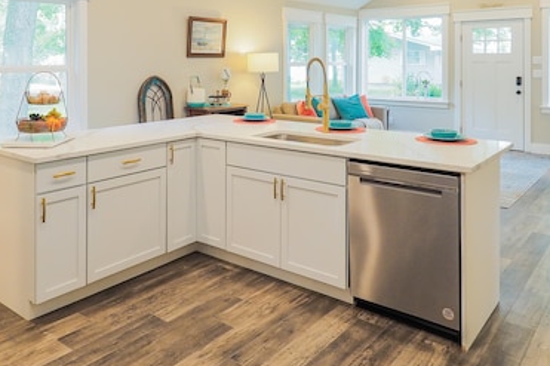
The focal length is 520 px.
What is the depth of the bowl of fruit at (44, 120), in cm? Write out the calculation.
Edges: (16, 125), (67, 117)
Physical size ≈ 27.8 cm
Apparent size = √((67 - 16)² + (125 - 117)²) = 52 px
Depth = focal length · physical size / apparent size = 520 · 27.8 / 52 = 278.0 cm
